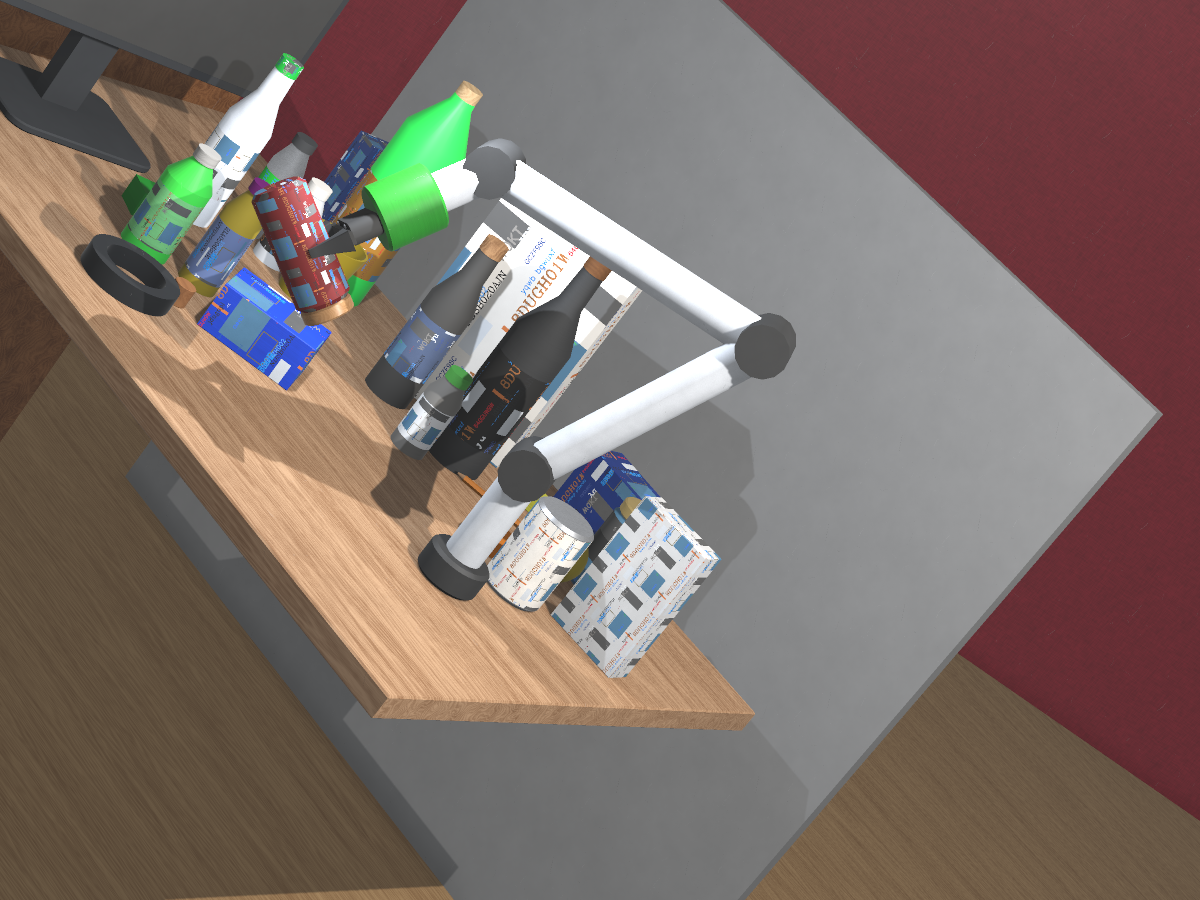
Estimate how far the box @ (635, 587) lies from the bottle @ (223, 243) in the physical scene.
0.62 metres
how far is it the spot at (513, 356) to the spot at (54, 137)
0.61 metres
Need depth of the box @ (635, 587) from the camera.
2.99 metres
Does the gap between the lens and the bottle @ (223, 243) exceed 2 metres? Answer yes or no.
yes
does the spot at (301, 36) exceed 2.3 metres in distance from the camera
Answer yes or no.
yes
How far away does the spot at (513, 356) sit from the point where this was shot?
3.16 metres
